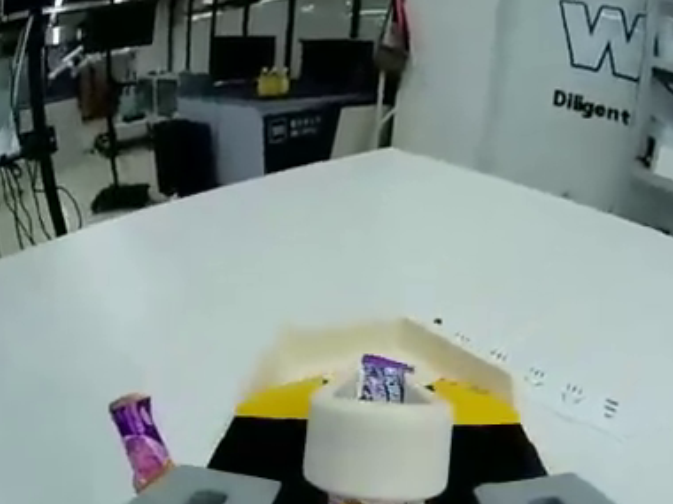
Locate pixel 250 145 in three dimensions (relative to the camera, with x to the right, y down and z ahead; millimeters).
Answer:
(-528, -631, 2161)

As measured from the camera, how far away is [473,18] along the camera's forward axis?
1.89 m

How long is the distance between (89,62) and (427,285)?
4.91 m

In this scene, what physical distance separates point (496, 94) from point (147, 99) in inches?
167.51

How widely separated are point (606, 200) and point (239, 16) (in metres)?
4.84

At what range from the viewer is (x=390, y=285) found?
1.453 feet

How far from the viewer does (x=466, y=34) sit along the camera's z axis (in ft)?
6.44

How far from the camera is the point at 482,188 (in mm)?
774

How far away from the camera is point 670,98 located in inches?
55.55

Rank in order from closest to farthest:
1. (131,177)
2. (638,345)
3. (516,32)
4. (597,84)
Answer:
(638,345) → (597,84) → (516,32) → (131,177)

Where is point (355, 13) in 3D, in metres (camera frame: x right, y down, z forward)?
(0.141, -2.354, 3.158)

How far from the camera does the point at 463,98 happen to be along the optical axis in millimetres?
2142

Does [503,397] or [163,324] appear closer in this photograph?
[503,397]

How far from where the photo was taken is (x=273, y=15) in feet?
12.69

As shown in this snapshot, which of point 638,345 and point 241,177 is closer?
point 638,345

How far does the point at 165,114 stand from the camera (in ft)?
14.50

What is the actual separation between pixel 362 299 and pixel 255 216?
265 millimetres

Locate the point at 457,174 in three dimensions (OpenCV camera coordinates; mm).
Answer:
(292, -186, 857)

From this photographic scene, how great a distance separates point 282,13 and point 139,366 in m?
4.57

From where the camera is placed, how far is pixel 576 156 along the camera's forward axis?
6.481 feet

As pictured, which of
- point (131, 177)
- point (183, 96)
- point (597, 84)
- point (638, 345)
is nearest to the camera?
point (638, 345)

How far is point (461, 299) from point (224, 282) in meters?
0.28

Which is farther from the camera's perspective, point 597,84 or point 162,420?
point 597,84
